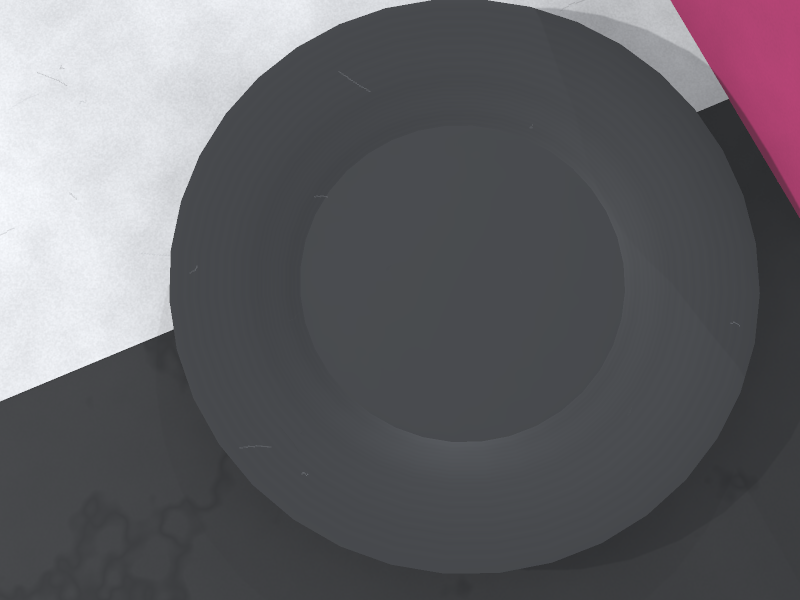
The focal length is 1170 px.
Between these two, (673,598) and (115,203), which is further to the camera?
(115,203)

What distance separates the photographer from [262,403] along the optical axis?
13.86 inches

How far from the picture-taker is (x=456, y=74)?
37.6cm

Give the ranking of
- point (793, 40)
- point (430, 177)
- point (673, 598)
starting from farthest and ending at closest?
1. point (430, 177)
2. point (673, 598)
3. point (793, 40)

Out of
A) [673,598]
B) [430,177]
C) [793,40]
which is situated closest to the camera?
[793,40]

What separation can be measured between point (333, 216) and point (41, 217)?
9.5cm

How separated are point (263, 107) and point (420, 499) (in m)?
0.13

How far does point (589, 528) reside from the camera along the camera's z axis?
0.34 m

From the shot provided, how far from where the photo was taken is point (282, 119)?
370mm

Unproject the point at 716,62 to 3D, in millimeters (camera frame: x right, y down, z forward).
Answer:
(104, -78, 382)

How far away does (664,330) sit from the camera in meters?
0.36

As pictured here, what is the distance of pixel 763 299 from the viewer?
372mm

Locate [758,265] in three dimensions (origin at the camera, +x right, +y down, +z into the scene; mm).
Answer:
(115, -11, 374)

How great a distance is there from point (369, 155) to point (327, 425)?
0.09 m

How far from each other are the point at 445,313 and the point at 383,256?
2.7 cm

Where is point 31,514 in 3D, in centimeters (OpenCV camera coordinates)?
(-11.3, 6.6, 35.7)

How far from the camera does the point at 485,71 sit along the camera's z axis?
1.234ft

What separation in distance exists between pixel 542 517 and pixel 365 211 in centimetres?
11.0

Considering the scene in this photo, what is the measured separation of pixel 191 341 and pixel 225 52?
0.333 feet

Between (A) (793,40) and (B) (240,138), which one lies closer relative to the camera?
(A) (793,40)

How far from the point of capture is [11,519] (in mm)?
356

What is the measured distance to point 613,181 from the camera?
0.37m
